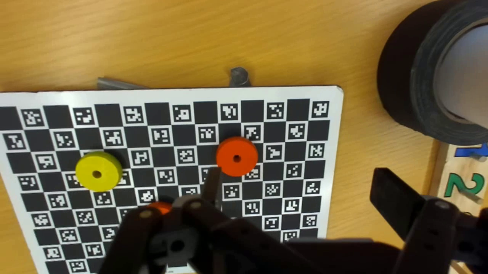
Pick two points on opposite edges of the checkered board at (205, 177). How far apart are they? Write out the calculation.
Physical size ≈ 29.8 cm
Edge pixels: (5, 184), (333, 174)
Size in pixels = √((333 − 5)² + (184 − 174)²) = 328 px
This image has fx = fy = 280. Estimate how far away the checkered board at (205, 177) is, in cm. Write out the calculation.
Distance = focal length × physical size / size in pixels = 280 × 29.8 / 328 = 25.4 cm
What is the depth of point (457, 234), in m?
0.109
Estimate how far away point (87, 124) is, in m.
0.233
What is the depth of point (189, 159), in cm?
25.3
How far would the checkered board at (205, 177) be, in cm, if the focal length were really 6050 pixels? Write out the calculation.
Distance = focal length × physical size / size in pixels = 6050 × 29.8 / 328 = 549.7 cm
